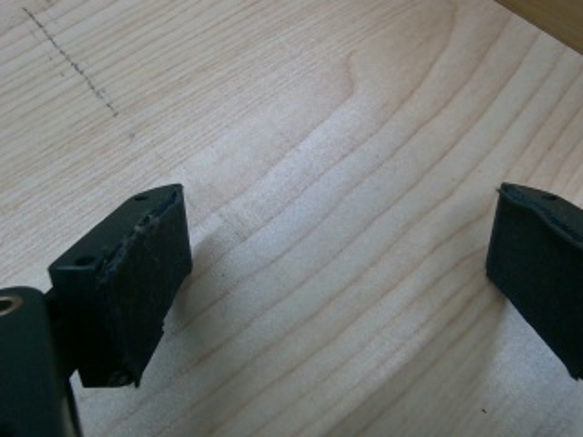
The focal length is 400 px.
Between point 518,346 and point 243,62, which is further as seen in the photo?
point 243,62

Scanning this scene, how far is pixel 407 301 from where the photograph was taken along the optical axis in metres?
0.10

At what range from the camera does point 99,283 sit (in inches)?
2.52

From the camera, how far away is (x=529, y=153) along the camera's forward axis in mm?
111

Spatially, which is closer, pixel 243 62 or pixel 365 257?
pixel 365 257

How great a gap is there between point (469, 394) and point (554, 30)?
0.12 metres

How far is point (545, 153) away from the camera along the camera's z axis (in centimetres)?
11.1

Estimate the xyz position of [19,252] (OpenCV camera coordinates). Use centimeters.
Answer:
(-6.9, 0.9, 10.3)

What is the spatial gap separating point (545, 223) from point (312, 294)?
53 mm

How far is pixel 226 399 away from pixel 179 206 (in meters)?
0.04

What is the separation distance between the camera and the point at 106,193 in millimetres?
110

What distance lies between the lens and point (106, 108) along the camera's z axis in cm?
12.2

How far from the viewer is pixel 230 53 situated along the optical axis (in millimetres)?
130

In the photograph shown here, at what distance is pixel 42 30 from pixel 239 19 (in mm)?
66

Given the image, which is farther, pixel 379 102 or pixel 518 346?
pixel 379 102

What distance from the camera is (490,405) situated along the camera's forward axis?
0.09m

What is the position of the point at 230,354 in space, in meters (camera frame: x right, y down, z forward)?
(-0.014, 0.031, 0.091)

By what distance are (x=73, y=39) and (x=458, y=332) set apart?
14.8cm

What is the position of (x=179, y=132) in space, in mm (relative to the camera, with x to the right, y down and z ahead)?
(-33, -25, 117)

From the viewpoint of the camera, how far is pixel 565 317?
66 millimetres
